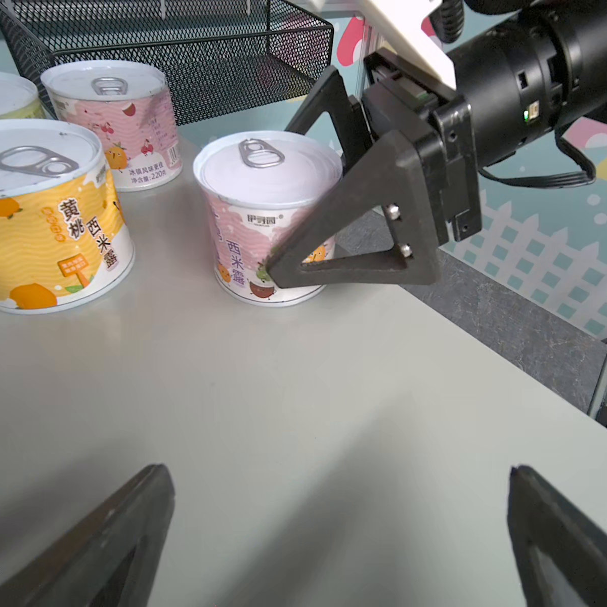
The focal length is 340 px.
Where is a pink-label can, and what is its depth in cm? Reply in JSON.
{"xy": [264, 173], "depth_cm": 16.6}
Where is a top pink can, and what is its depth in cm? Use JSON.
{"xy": [113, 95], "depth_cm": 21.9}
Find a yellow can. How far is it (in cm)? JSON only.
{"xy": [11, 184], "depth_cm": 13.9}
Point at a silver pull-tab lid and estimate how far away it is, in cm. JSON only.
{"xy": [52, 165], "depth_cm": 15.5}
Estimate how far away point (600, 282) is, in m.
0.696
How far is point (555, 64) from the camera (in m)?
0.149
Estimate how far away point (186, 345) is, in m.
0.167
